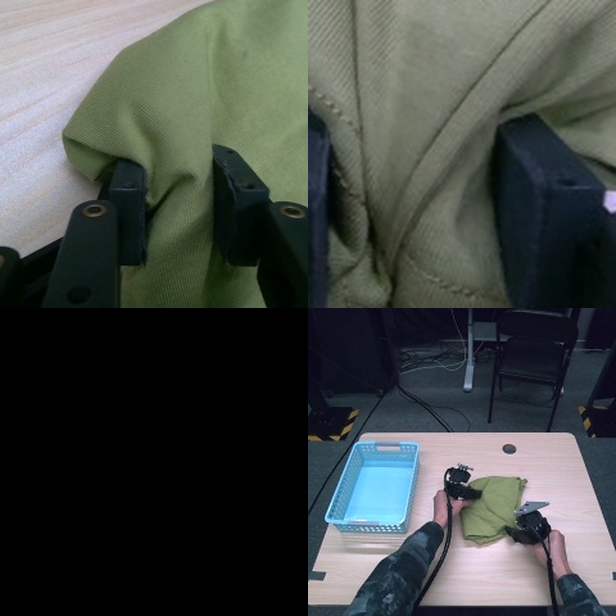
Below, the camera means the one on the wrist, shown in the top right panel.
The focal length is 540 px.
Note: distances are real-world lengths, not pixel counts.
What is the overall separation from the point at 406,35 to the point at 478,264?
36 millimetres

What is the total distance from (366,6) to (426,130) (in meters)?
0.02

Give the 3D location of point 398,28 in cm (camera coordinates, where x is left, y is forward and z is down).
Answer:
(1.0, 8.0, -1.9)

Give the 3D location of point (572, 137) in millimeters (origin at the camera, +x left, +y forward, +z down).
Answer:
(-19, 102, -3)

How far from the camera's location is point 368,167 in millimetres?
81

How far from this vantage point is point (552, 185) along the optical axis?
0.07 meters

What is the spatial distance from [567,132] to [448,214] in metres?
0.03

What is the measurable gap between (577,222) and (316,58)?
0.142ft

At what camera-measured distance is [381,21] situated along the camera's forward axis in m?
0.08

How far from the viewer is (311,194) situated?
6.9 cm

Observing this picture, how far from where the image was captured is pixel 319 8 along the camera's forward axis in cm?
8.0

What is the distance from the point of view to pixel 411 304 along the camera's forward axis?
83 millimetres

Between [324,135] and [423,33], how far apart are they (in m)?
0.02

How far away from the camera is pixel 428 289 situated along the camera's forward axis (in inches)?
3.23

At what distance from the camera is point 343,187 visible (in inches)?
3.24

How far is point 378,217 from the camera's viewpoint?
0.08 metres

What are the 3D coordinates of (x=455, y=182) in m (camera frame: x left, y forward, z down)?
(0.001, 0.083, 0.004)
